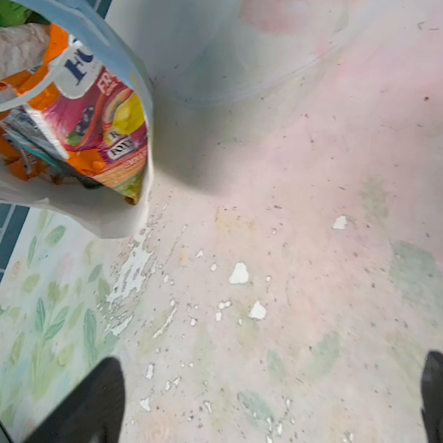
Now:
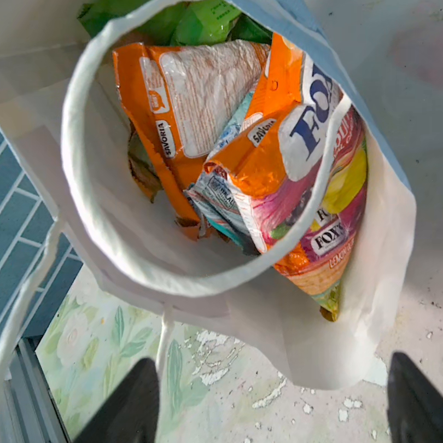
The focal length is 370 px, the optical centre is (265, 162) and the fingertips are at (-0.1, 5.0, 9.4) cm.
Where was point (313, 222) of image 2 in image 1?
[105, 137]
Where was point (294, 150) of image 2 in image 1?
[63, 76]
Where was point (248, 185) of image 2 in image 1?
[35, 102]
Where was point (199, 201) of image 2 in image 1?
[10, 130]
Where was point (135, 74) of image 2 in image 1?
out of view
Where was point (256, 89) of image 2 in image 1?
[46, 54]
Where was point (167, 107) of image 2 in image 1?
out of view
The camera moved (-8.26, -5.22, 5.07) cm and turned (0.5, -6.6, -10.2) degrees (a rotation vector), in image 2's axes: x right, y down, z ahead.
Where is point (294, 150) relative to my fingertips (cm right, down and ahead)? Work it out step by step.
Same point in image 1: (63, 76)
Lens distortion: small
Without the rotation = (63, 76) rotated by (-0.5, 6.6, 10.2) degrees = (132, 55)
Disparity in x = 132 - 294 = -162 px
Pixels from centre = 132 - 265 = -133 px
Depth = (focal length · move right - pixels from centre · move ahead) / disparity = (370 · (-8.26) - (-133) · 5.07) / (-162) = (-3056.2 - (-674.31)) / (-162) = -2381.89 / (-162) = 14.7 cm
Right of the camera = (x - centre x) · depth / focal length = (294 - 265) · 14.7 / 370 = 1.2 cm
Down from the camera = (y - centre y) · depth / focal length = (150 - 162) · 14.7 / 370 = -0.5 cm
Offset = (right, down, depth) - fingertips = (1.2, -0.5, 14.7) - (-0.1, 5.0, 9.4) = (1.3, -5.5, 5.3) cm
Between the fingers? no
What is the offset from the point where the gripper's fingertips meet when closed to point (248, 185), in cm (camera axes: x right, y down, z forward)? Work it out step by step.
Same point in image 1: (35, 102)
Lens distortion: small
Without the rotation = (35, 102) rotated by (-0.5, 6.6, 10.2) degrees = (103, 75)
Disparity in x = 103 - 248 = -145 px
Pixels from centre = 103 - 265 = -162 px
Depth = (focal length · move right - pixels from centre · move ahead) / disparity = (370 · (-8.26) - (-162) · 5.07) / (-145) = (-3056.2 - (-821.34)) / (-145) = -2234.86 / (-145) = 15.4 cm
Right of the camera = (x - centre x) · depth / focal length = (248 - 265) · 15.4 / 370 = -0.7 cm
Down from the camera = (y - centre y) · depth / focal length = (185 - 162) · 15.4 / 370 = 1.0 cm
Offset = (right, down, depth) - fingertips = (-0.7, 1.0, 15.4) - (-0.1, 5.0, 9.4) = (-0.6, -4.0, 6.0) cm
Between the fingers? no
